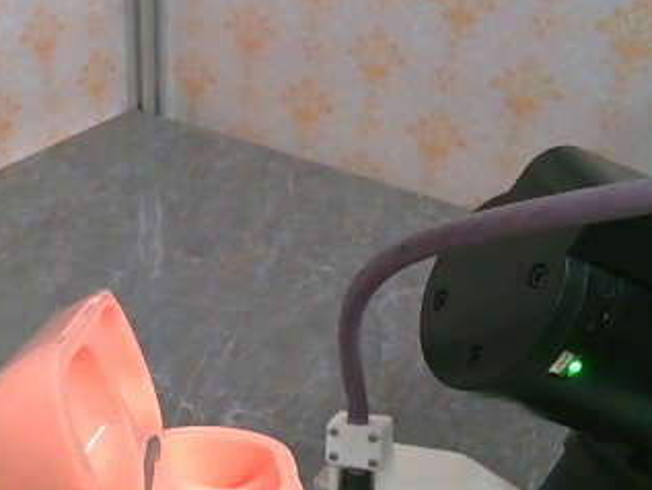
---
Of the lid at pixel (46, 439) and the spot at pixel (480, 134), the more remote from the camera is the spot at pixel (480, 134).
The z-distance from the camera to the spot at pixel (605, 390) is 22 cm.
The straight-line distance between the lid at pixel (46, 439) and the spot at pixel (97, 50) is 86 cm.
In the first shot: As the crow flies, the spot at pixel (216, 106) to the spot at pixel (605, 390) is 74 cm.
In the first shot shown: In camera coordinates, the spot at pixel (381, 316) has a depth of 59 cm.
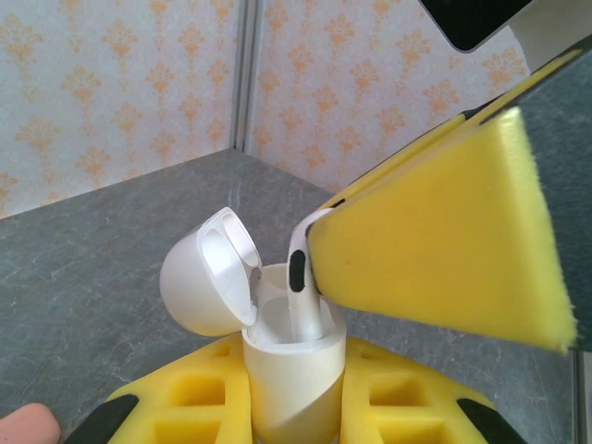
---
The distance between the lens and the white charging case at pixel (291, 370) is 6 cm.
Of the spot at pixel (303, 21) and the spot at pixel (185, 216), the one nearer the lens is the spot at pixel (185, 216).
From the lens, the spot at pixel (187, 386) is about 7 cm away.
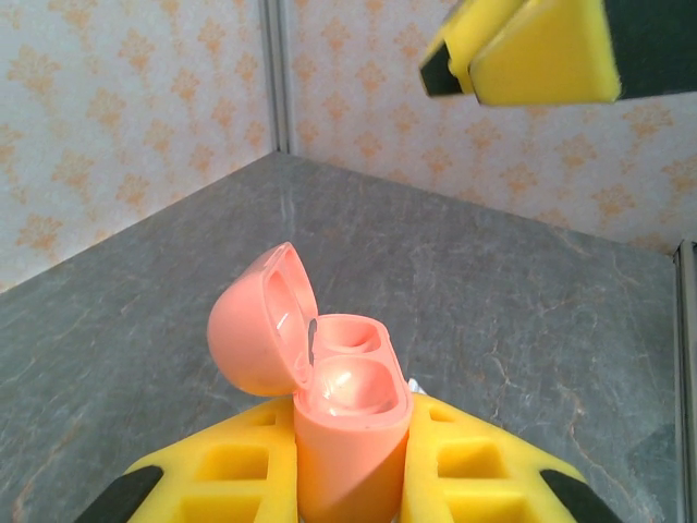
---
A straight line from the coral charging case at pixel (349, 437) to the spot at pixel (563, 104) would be 11 cm long.
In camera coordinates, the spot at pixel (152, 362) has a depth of 43 cm.
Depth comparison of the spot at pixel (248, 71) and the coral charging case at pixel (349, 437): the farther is the spot at pixel (248, 71).
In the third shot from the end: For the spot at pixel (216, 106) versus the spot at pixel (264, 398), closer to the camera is the spot at pixel (264, 398).
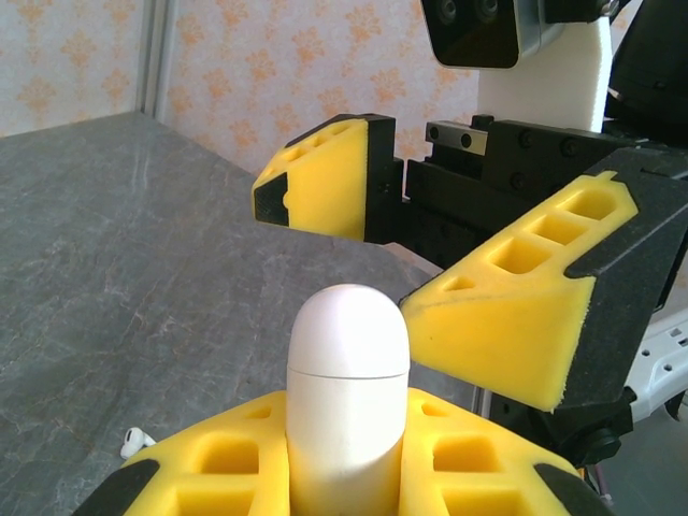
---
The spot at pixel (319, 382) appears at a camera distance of 7 cm.
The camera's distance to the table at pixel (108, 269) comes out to 46 cm.
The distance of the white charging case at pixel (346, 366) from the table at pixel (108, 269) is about 47 cm.
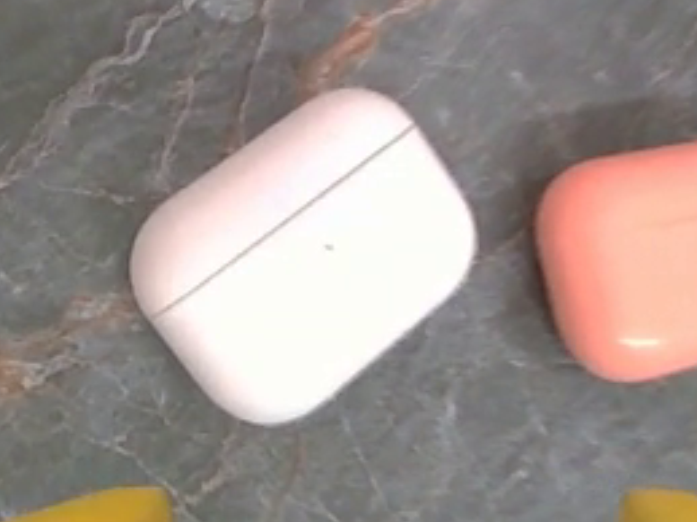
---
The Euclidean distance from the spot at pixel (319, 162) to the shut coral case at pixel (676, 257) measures 7 cm.
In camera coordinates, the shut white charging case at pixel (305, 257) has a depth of 18 cm.
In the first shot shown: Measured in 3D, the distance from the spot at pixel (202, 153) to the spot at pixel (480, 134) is 26 cm.
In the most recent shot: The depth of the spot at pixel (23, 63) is 19 cm.
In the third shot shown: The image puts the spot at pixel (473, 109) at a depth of 69 cm.
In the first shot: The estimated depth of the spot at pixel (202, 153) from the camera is 80 cm.
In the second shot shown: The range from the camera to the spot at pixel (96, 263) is 46 cm.
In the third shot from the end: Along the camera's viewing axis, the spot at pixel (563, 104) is 13 cm out.
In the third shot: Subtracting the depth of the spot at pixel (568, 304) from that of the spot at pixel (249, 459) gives -44 cm.
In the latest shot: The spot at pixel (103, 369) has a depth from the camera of 19 cm.
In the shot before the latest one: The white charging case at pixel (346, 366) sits 6 cm from the camera.
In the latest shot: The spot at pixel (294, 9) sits 21 cm from the camera.
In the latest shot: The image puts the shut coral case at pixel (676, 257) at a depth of 21 cm.
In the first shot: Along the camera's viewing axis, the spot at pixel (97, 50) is 86 cm out.
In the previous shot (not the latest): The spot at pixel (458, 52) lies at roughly 15 cm from the camera.
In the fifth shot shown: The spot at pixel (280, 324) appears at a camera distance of 18 cm.
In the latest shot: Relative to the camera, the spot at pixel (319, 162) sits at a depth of 18 cm.
